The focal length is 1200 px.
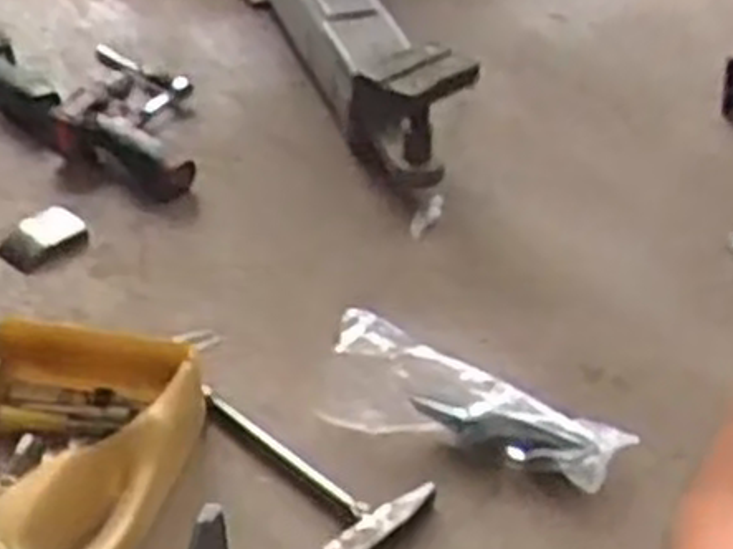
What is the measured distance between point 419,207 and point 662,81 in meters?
0.532

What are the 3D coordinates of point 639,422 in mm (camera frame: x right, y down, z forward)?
(276, 150, 1210)

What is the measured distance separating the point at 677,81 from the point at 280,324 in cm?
80.7

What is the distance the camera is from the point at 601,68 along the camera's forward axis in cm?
177.9

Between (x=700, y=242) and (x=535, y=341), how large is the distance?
28.4 cm

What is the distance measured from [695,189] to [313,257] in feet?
1.905

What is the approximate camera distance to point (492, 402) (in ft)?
3.726

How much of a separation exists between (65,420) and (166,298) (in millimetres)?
205

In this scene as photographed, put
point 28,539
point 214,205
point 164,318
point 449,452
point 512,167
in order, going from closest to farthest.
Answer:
point 28,539
point 449,452
point 164,318
point 214,205
point 512,167

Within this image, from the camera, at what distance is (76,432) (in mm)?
1140

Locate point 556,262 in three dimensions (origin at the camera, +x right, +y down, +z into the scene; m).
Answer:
(0.223, -0.014, 1.411)

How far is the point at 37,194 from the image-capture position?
1455 mm

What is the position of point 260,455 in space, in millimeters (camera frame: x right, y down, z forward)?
(-99, 169, 1117)

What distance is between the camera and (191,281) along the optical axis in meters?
1.325

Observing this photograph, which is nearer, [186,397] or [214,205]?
[186,397]

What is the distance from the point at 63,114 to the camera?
5.016 ft

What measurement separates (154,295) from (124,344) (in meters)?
0.164

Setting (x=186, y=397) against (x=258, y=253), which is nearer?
(x=186, y=397)

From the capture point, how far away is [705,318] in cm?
130.9

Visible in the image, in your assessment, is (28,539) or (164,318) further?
(164,318)

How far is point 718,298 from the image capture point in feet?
4.345

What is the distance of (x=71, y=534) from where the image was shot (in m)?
0.975

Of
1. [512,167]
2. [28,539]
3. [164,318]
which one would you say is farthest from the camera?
[512,167]
